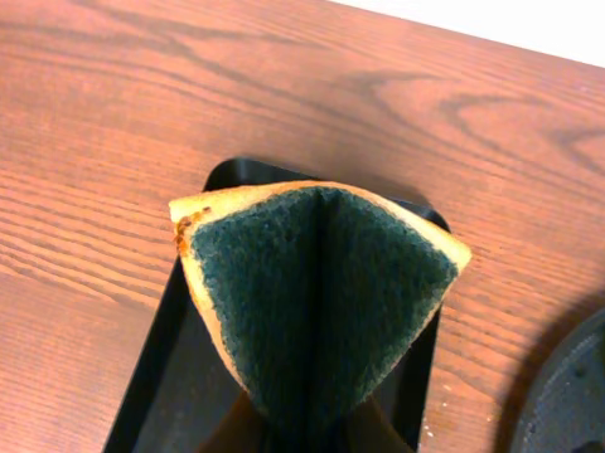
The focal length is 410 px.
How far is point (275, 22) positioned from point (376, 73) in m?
0.12

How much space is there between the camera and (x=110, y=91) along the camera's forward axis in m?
0.38

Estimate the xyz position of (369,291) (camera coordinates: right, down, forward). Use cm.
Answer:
(1.1, 1.1, 6.8)

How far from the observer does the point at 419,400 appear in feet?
0.93

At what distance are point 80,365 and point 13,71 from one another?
0.925ft

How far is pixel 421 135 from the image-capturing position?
37.9 centimetres

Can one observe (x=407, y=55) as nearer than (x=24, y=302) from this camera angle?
No

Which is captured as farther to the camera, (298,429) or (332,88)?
(332,88)

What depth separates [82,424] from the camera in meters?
0.28

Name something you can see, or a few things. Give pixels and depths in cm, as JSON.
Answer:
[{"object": "small tray", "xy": [193, 397], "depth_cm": 29.2}, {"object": "folded green-and-yellow sponge", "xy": [319, 290], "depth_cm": 7.1}]

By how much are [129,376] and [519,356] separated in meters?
0.30

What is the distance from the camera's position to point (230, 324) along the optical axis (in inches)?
2.57

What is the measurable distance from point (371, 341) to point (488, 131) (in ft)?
1.23

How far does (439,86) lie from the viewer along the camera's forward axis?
15.72 inches

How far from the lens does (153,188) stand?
1.139 feet

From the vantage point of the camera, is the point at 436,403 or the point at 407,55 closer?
the point at 436,403

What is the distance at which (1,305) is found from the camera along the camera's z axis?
0.31 m

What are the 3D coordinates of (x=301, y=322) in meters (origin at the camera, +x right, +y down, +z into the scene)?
(0.000, 0.016, 0.069)
